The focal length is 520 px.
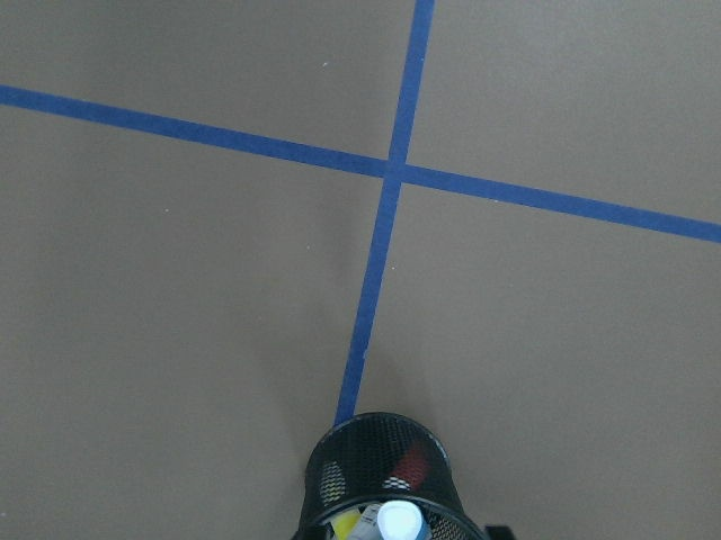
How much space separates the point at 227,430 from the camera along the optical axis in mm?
294

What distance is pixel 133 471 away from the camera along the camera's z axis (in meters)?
0.296

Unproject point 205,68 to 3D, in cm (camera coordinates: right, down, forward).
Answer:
(-8.2, -10.6, 27.5)

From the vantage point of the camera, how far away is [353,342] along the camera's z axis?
11.42 inches

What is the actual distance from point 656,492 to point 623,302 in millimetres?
115

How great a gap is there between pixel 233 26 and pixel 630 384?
293mm

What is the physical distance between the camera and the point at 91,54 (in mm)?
274

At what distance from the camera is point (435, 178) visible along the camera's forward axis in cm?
28.2

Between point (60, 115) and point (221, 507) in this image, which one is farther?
point (221, 507)

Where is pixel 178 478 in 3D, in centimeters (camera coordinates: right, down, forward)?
(-10.4, 12.0, 29.6)

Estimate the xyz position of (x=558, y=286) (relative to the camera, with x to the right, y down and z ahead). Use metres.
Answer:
(0.109, 0.010, 0.288)

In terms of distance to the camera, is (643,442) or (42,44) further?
(643,442)

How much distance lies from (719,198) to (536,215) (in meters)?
0.101

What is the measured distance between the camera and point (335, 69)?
10.85 inches

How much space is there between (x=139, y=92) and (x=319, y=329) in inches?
6.27

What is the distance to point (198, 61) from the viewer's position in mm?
275

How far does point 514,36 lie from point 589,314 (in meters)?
0.156

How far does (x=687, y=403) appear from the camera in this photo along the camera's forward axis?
0.295m

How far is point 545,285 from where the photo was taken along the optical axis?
0.288 metres

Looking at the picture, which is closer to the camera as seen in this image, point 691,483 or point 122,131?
point 122,131

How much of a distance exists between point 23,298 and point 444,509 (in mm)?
246
